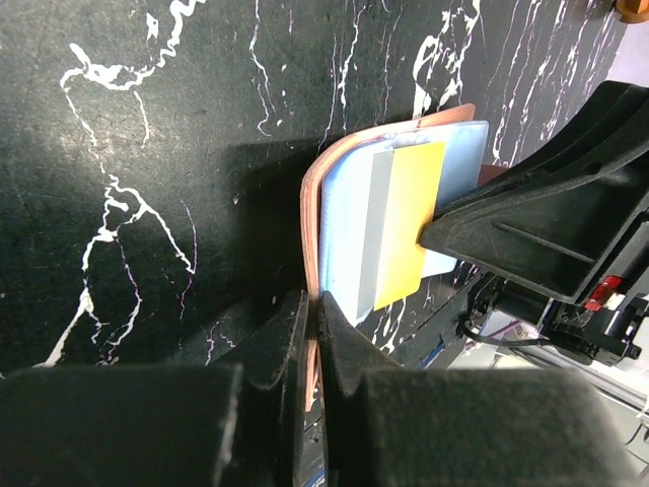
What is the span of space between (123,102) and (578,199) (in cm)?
19.1

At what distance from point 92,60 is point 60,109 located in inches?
0.49

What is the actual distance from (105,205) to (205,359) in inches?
2.89

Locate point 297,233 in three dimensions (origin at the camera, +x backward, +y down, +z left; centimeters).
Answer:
(-16.1, -0.5, 0.8)

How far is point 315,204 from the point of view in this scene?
14.4cm

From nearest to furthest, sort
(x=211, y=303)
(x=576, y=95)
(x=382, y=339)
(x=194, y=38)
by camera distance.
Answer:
(x=194, y=38), (x=211, y=303), (x=382, y=339), (x=576, y=95)

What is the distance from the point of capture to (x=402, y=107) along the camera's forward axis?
182 mm

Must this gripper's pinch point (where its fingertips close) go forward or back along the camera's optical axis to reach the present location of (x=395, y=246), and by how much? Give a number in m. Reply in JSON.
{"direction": "forward", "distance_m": 0.049}

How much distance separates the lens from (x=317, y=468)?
28.9cm

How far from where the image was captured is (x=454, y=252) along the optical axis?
204 mm

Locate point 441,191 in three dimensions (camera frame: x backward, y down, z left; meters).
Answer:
(-0.205, -0.028, -0.064)

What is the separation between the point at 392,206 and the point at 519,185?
0.070 metres

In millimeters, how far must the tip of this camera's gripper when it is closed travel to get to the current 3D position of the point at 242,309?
28

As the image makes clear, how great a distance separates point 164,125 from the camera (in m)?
0.102

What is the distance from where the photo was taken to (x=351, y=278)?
181 millimetres

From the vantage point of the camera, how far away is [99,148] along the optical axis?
92mm

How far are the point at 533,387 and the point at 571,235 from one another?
0.191 meters

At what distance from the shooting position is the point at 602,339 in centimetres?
40.3

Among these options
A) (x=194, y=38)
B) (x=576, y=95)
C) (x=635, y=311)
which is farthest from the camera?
(x=576, y=95)

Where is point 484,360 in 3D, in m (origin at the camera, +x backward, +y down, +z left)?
(-0.707, 0.204, -0.299)

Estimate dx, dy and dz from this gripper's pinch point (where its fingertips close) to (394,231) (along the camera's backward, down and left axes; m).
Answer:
(-0.043, -0.026, -0.039)

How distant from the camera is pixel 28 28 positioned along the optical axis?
7.5cm

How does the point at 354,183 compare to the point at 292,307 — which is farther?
the point at 354,183

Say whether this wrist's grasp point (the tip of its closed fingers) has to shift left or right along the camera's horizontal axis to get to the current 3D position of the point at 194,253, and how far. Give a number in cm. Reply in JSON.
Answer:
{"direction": "left", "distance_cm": 3.7}

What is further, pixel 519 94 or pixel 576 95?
pixel 576 95

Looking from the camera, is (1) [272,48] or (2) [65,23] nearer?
(2) [65,23]
